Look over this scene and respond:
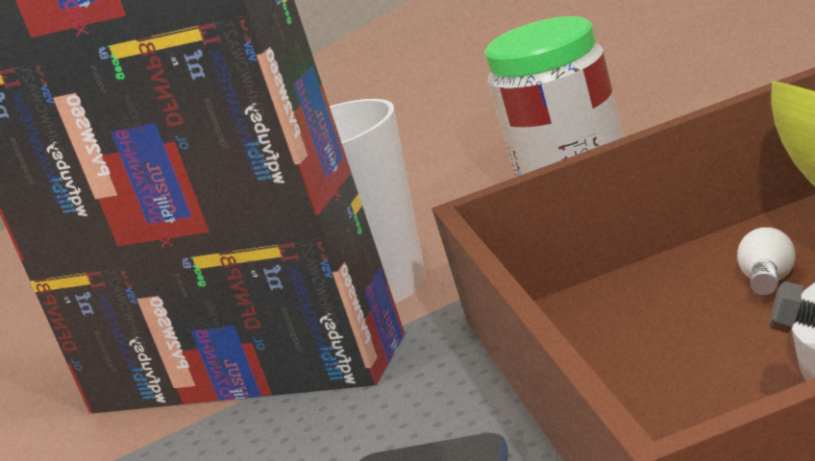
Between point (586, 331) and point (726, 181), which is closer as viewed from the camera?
point (586, 331)

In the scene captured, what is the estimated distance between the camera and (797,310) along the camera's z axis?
0.553 metres

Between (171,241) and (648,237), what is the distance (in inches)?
10.71

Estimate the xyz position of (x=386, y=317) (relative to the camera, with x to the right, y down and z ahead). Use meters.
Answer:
(-0.012, 0.050, 0.753)

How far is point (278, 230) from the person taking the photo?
2.297 ft

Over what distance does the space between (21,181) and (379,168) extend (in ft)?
0.670

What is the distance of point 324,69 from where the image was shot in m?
1.387

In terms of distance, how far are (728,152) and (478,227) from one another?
0.153m

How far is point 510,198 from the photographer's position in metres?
0.736

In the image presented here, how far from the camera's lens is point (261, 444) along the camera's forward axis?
0.707 metres

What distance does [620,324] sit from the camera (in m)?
0.706

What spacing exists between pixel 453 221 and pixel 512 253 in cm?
5.3

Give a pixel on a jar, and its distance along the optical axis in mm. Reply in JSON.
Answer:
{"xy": [551, 92], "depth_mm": 824}

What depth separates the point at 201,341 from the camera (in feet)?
2.460

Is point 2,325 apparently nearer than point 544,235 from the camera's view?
No

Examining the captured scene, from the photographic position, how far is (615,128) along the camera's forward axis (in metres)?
0.853

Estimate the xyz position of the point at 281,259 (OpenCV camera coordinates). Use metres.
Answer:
(-0.068, 0.016, 0.708)
